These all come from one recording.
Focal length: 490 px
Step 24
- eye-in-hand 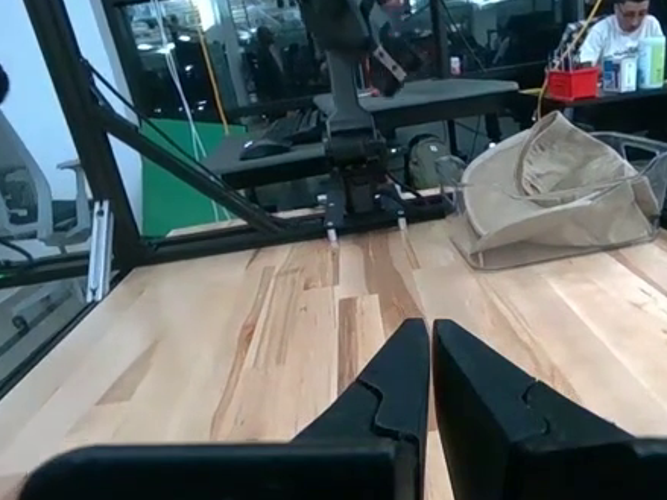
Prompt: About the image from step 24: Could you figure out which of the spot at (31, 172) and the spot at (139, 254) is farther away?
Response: The spot at (31, 172)

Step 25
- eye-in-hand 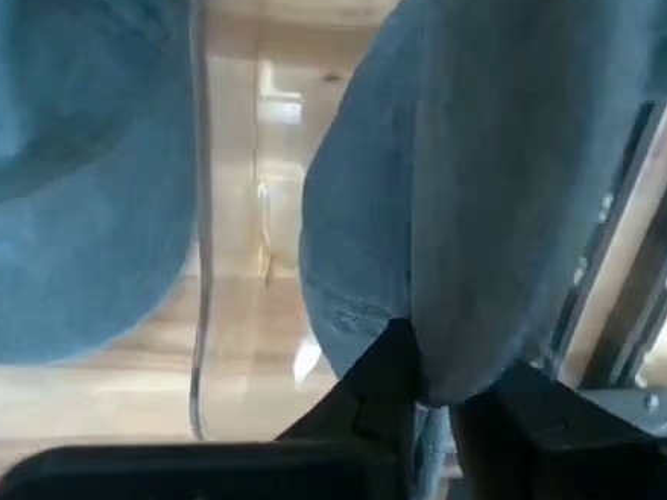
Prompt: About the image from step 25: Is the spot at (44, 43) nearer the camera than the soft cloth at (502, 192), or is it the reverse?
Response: The soft cloth at (502, 192)

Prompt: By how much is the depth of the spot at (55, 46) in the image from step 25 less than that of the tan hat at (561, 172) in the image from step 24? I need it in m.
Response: 0.47 m

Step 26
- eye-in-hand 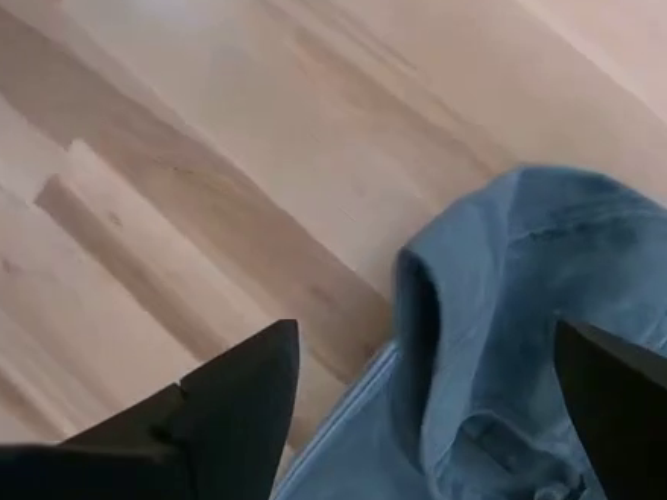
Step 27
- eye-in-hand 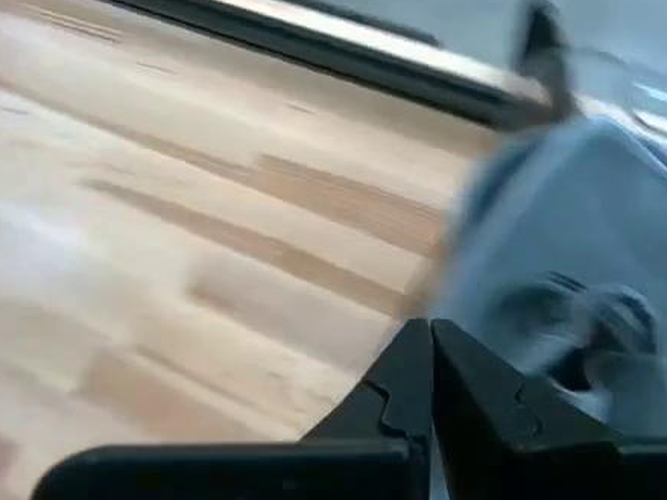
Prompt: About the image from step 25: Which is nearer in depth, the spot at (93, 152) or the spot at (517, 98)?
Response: The spot at (517, 98)

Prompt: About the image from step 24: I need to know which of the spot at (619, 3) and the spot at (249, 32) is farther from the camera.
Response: The spot at (249, 32)

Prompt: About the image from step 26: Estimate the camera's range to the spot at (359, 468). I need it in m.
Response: 0.21 m

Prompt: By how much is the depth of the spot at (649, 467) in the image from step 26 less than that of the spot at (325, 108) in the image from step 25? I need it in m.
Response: 0.14 m

